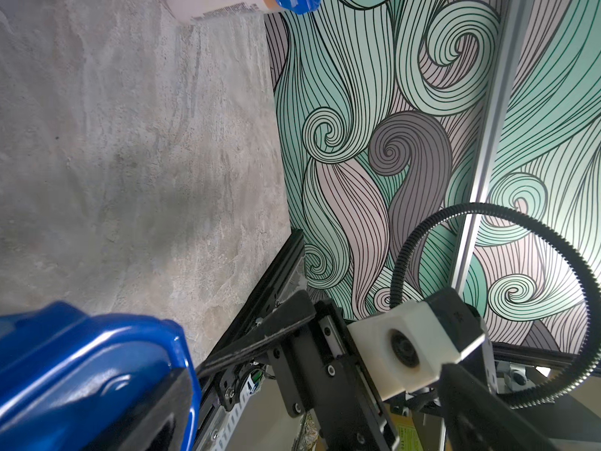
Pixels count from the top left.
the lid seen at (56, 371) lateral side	left
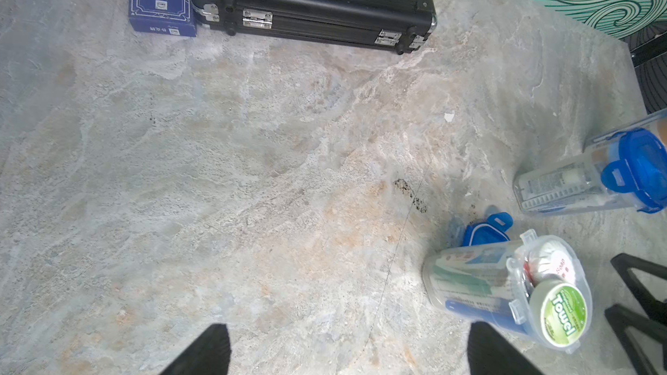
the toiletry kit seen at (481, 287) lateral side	right
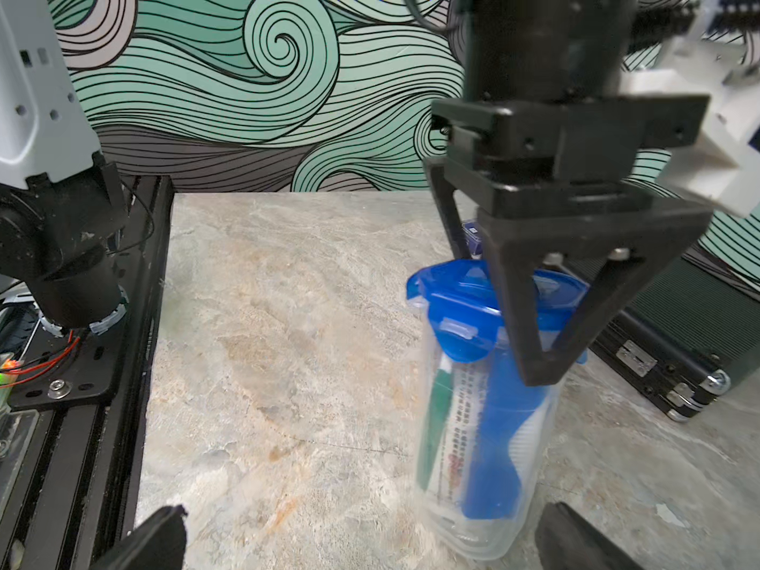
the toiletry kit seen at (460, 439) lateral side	right
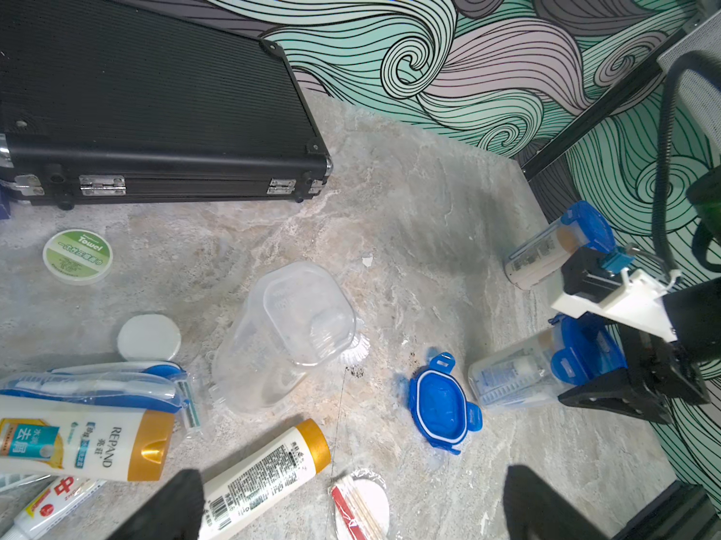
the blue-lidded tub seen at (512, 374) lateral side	right
